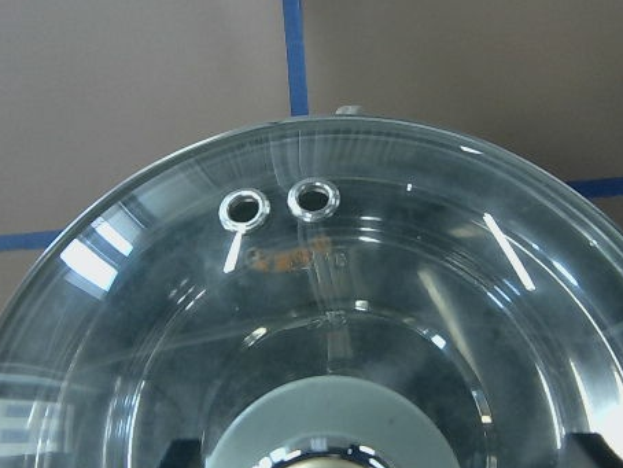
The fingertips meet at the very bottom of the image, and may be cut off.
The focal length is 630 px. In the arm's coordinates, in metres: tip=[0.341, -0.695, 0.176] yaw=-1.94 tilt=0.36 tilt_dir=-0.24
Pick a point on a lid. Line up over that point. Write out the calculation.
Lid: pixel (324, 299)
Going straight down, the gripper lands at: (380, 452)
Error right in the image ≈ -0.020 m
Error up in the image ≈ 0.050 m
Image right, in the arm's axes = (cos(yaw), sin(yaw)) = (cos(-1.94), sin(-1.94)) = (-0.361, -0.933)
Image up, in the arm's axes = (-sin(yaw), cos(yaw)) = (0.933, -0.361)
Move = error right × image right + error up × image up = -0.020 × (-0.361, -0.933) + 0.050 × (0.933, -0.361) = (0.054, 0.001) m
New position = tip + move = (0.341, -0.695) + (0.054, 0.001) = (0.395, -0.694) m
Distance to move = √(0.054² + 0.001²) = 0.054 m
Already lined up (within 0.02 m)? 0.054 ≥ 0.02, so no
